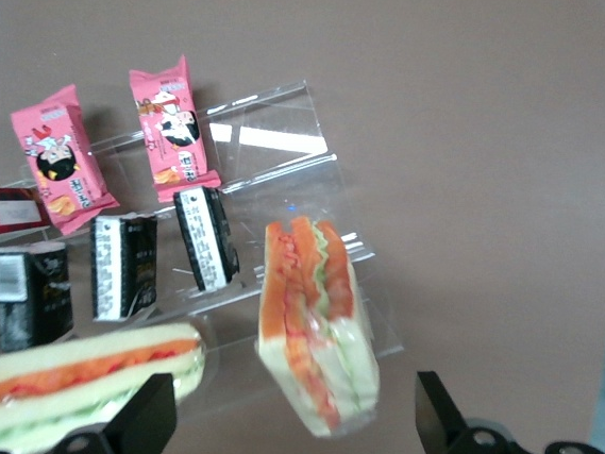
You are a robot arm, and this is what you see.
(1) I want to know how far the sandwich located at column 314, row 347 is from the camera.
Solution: about 187 mm
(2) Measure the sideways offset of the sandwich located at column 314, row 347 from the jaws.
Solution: right by 5 mm
